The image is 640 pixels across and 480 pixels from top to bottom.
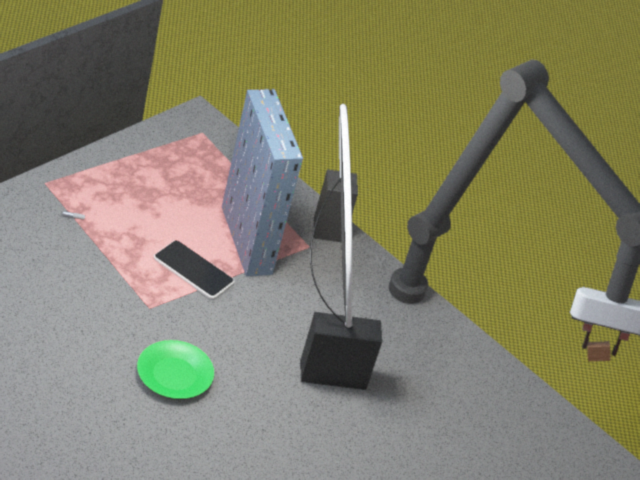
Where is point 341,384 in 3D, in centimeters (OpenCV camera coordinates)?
(4.1, 27.4, 315.3)

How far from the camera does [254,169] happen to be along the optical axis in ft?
10.61

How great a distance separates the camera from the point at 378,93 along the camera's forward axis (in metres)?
5.21

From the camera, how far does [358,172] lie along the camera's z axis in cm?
491.3

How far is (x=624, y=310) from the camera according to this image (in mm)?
2988

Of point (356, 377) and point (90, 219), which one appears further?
point (90, 219)

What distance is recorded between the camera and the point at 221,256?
3351 millimetres

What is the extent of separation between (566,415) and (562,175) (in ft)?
6.46

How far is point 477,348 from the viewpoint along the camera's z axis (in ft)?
10.87

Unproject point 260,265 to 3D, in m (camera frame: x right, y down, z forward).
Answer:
(-0.118, 0.051, 3.311)

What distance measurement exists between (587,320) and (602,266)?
6.101ft

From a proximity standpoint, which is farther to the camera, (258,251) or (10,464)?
(258,251)

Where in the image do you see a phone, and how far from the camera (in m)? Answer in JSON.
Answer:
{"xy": [194, 269], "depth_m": 3.296}

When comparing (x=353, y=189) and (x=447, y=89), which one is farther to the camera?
(x=447, y=89)

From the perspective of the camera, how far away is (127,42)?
3696 mm

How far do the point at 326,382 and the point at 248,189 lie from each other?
41.9cm

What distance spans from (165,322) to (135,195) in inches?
14.04

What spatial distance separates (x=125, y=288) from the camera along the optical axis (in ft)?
10.61

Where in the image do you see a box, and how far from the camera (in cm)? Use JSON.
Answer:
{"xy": [261, 182], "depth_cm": 319.6}
